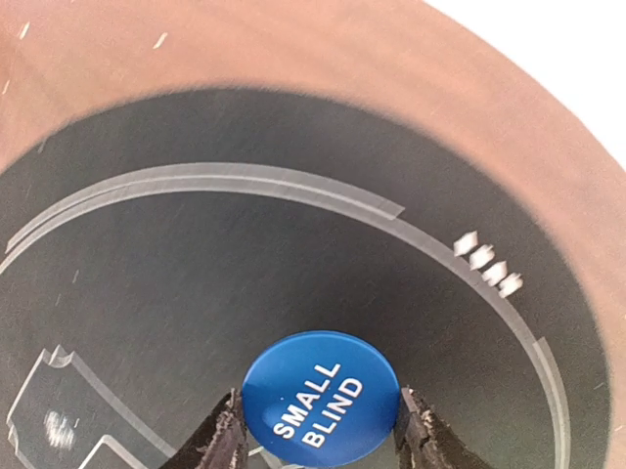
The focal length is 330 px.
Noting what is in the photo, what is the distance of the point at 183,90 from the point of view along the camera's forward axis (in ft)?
0.487

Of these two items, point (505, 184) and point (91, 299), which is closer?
point (91, 299)

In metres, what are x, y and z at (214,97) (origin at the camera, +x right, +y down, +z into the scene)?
(-0.050, -0.066, 0.148)

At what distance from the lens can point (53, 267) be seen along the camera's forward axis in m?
0.126

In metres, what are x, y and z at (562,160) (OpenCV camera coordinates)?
(0.152, -0.044, 0.164)

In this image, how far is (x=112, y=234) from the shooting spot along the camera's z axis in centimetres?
13.2

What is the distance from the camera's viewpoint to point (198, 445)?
0.061m

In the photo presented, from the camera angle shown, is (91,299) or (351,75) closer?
(91,299)

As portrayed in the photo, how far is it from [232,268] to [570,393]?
19.8 cm

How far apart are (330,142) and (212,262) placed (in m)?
0.075

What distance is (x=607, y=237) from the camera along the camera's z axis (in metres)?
0.159

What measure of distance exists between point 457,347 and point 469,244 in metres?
0.048

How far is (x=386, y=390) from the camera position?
0.284 feet

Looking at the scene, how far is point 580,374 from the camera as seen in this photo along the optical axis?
0.139 metres

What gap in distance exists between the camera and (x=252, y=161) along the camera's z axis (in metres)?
0.144

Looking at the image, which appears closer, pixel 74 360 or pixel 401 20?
pixel 74 360

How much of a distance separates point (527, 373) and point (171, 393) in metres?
0.172

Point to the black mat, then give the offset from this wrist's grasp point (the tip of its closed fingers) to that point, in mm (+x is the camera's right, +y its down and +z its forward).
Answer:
(196,283), offset (-53, -33, 40)
